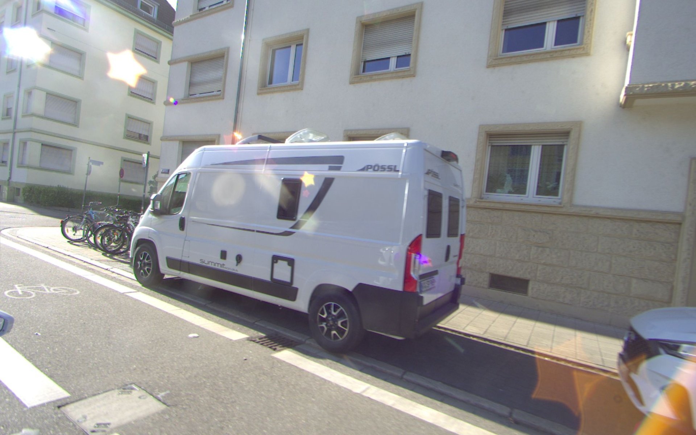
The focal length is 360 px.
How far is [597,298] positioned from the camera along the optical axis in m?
6.79

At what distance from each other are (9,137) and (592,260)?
33.1m

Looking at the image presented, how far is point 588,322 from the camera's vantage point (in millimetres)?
6778

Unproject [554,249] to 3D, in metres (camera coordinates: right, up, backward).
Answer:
(4.11, -0.44, -7.20)

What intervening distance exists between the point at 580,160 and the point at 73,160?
2838cm

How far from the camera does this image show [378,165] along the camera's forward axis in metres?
4.00

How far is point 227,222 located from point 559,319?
6.19 m

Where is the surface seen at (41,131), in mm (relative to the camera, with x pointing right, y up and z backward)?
(-19354, 5776, -22483)

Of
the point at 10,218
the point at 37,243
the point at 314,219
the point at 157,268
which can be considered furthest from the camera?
the point at 10,218

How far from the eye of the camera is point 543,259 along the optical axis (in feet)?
23.9

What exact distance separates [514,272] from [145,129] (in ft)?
96.4

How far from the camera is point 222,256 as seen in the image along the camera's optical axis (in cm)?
514

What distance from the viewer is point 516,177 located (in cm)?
809

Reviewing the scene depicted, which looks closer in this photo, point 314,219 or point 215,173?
point 314,219

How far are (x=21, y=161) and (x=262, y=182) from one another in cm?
2729

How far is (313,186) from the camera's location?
4446 mm

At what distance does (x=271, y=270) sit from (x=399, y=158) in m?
2.22

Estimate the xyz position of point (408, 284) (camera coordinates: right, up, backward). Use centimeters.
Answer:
(62, -57, -377)

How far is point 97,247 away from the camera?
875 cm

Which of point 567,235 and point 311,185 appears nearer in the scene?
point 311,185

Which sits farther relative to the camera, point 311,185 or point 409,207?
point 311,185

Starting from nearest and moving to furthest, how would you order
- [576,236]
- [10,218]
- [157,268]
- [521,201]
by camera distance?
[157,268] < [576,236] < [521,201] < [10,218]

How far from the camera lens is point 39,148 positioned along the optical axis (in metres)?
22.5
